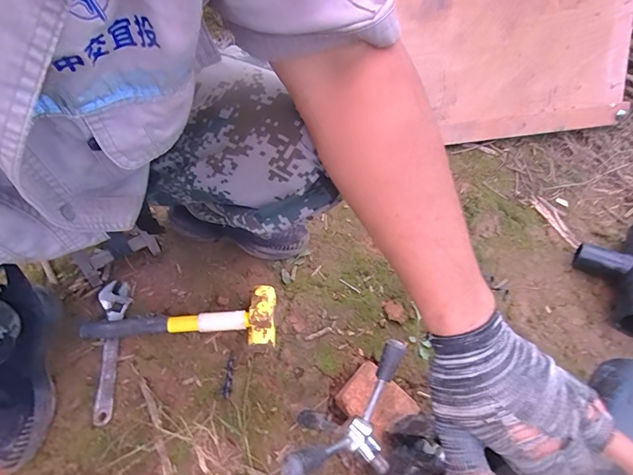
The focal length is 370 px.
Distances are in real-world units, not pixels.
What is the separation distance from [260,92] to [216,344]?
46.4 centimetres

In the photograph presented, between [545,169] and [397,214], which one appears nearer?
[397,214]

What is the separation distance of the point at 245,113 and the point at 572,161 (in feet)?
2.958

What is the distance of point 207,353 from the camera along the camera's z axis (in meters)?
0.644

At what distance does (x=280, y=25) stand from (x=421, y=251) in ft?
0.588

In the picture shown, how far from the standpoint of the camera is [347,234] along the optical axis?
2.511ft

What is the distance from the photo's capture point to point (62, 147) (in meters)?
0.244

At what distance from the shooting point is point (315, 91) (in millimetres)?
282

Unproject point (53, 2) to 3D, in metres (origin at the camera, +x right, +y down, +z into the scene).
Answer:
(-0.116, -0.103, 0.162)

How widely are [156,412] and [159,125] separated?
509 millimetres

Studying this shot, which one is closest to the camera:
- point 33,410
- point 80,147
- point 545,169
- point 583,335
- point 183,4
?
point 183,4

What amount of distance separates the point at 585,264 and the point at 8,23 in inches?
35.09

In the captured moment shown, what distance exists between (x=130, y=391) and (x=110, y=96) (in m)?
0.537

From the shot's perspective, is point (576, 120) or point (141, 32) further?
point (576, 120)

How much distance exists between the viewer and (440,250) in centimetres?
26.8

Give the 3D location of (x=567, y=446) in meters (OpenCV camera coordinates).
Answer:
(0.170, 0.142, 0.249)

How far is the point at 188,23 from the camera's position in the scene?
199 mm

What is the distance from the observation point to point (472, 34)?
2.714ft

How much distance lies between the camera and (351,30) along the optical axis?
0.782ft

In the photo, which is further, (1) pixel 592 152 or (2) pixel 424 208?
(1) pixel 592 152

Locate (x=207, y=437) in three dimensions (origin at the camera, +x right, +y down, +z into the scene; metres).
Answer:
(-0.172, 0.317, 0.581)

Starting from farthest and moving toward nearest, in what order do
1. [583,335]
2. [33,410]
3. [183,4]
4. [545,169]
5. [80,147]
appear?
[545,169]
[583,335]
[33,410]
[80,147]
[183,4]

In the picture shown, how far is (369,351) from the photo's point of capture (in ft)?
2.108
